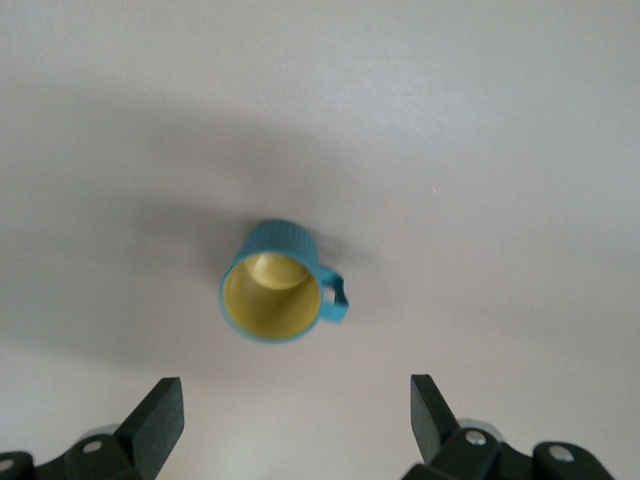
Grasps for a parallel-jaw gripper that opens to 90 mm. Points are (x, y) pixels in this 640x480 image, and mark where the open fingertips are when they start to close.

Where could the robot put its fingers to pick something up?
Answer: [[244, 235], [267, 255]]

